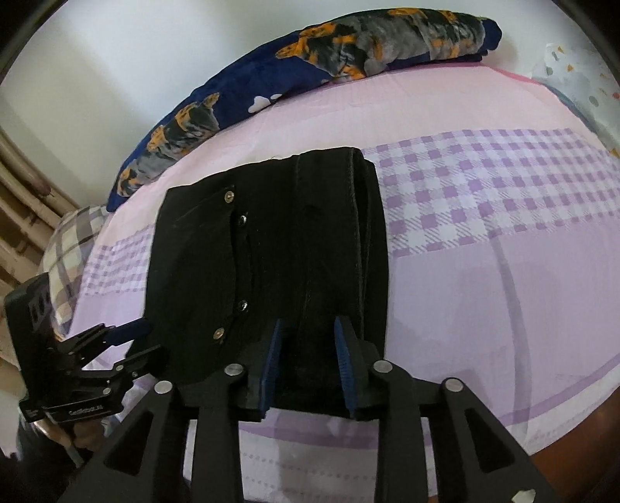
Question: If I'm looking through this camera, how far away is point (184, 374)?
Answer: 0.159 metres.

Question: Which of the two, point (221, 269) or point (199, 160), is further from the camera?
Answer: I'd go with point (199, 160).

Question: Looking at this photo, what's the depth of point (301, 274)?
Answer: That's 0.139 metres.

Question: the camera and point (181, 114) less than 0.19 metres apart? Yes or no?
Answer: no

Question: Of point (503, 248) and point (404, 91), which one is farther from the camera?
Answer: Point (404, 91) is the more distant one.

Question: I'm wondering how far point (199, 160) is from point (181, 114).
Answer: They're about 0.136 metres apart.

